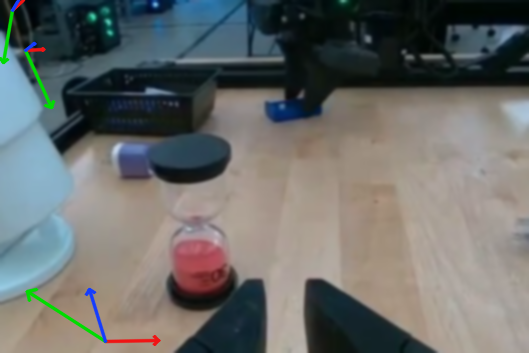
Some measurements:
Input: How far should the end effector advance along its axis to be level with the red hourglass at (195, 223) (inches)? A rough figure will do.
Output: 6
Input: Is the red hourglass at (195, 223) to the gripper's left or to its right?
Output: left
